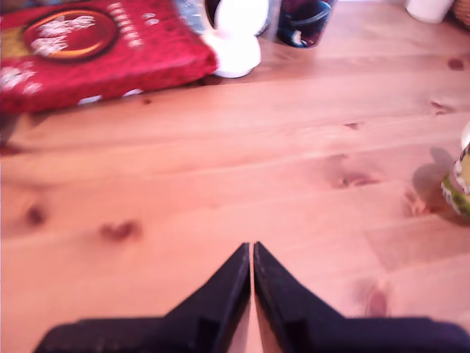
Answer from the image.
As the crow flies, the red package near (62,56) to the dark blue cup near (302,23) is thirty-two centimetres.
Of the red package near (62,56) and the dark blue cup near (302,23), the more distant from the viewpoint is the dark blue cup.
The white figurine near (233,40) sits forty-one centimetres from the camera.
